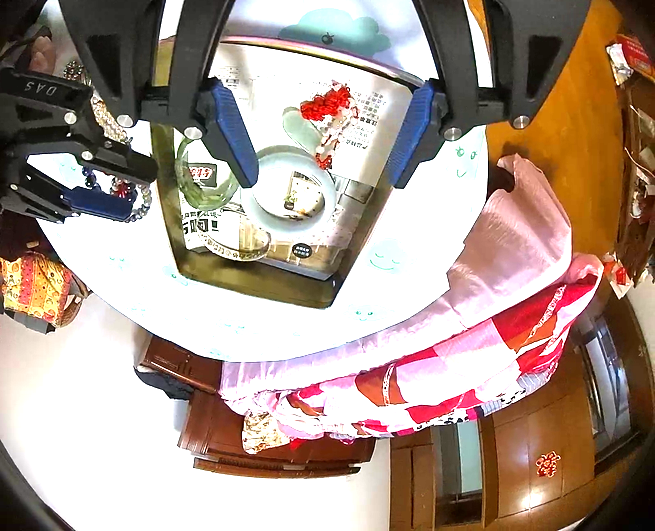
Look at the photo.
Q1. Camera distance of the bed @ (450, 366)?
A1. The bed @ (450, 366) sits about 65.2 cm away.

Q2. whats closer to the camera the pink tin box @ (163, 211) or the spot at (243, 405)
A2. The pink tin box @ (163, 211) is closer to the camera.

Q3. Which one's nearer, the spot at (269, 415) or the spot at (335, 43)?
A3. That's the spot at (335, 43).

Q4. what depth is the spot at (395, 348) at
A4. It's about 75.8 cm away.

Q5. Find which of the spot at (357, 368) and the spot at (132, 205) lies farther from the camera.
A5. It's the spot at (357, 368).

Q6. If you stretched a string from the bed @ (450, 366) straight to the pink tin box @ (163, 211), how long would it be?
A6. Estimated: 81.1 cm.

